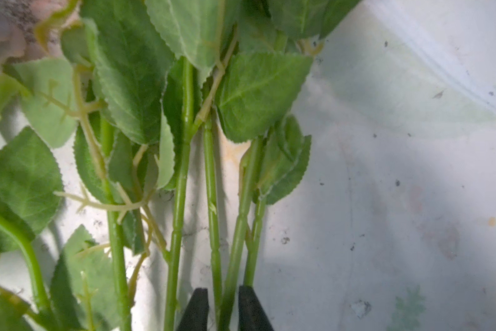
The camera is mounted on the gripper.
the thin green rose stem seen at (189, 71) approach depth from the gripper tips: 0.033 meters
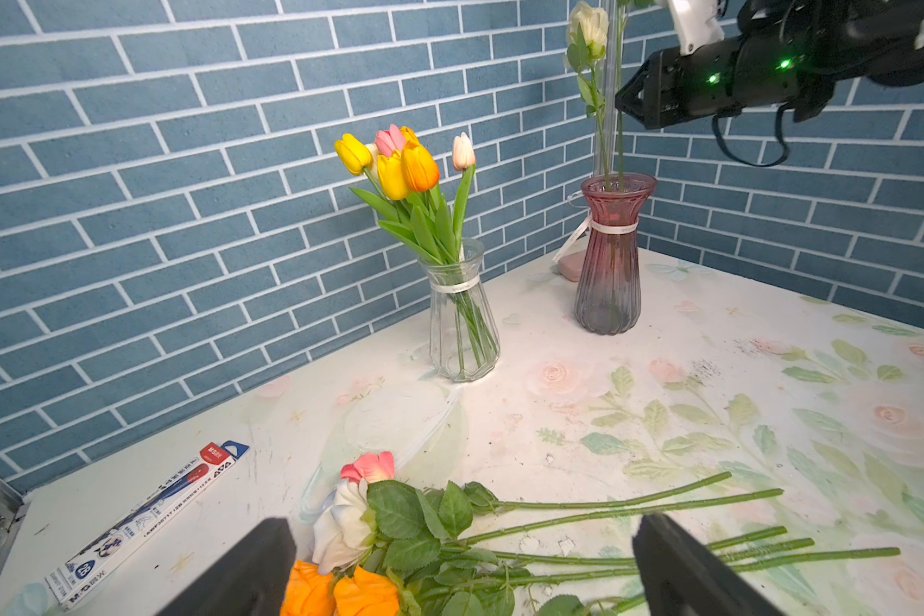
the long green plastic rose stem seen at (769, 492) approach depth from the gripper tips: 0.185 meters
